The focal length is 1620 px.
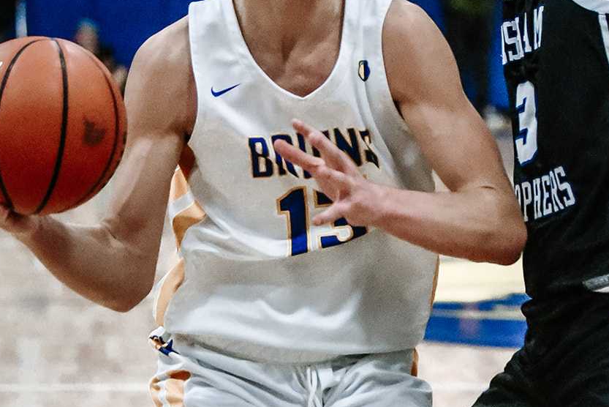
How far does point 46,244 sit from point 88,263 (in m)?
0.12

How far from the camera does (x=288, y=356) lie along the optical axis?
325 cm

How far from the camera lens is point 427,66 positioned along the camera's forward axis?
325 cm

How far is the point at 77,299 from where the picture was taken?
26.4ft

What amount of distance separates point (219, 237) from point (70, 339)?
12.9 feet

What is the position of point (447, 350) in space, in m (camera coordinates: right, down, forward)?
(0.59, 0.60, 6.67)

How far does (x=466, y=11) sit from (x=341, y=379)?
1323cm

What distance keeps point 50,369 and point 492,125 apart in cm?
1048

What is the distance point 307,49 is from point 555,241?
0.68 m

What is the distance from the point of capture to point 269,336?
10.6 feet

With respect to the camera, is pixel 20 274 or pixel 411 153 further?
pixel 20 274

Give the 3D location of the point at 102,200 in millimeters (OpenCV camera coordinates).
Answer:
(-1415, -19, 11415)

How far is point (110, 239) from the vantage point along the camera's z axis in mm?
3225

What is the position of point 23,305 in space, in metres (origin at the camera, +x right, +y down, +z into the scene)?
(-1.34, 0.49, 7.80)

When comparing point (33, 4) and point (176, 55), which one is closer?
point (176, 55)

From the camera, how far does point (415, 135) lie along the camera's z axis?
3.26 m

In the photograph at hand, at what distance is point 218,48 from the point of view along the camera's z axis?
131 inches

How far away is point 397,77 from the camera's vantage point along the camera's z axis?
3272 mm

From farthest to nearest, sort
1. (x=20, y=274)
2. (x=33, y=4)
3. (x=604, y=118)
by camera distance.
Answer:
(x=33, y=4), (x=20, y=274), (x=604, y=118)

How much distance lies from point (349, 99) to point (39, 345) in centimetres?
397

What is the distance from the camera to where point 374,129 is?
10.7 ft

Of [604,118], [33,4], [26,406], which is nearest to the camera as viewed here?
[604,118]
